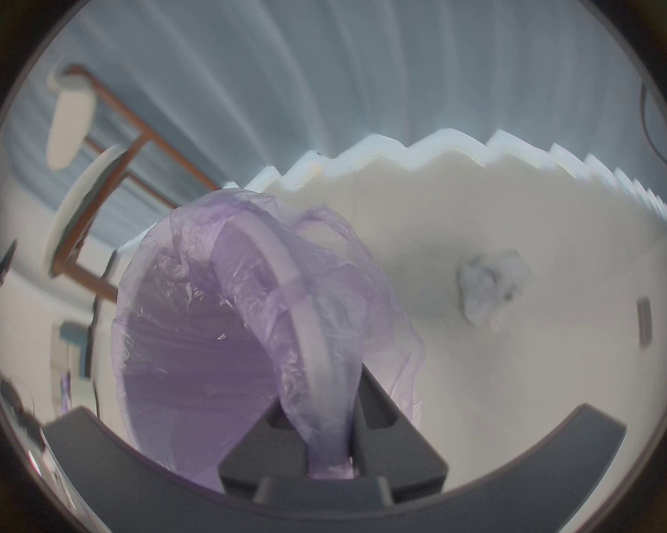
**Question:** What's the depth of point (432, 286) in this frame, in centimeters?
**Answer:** 28.2 cm.

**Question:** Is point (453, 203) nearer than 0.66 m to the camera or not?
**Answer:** Yes.

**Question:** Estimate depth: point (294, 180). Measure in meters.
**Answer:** 0.536 m.

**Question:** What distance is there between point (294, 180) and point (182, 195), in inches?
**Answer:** 20.5 in.

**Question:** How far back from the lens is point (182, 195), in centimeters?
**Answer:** 60.0 cm.

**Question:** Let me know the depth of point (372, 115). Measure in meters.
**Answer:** 0.397 m.

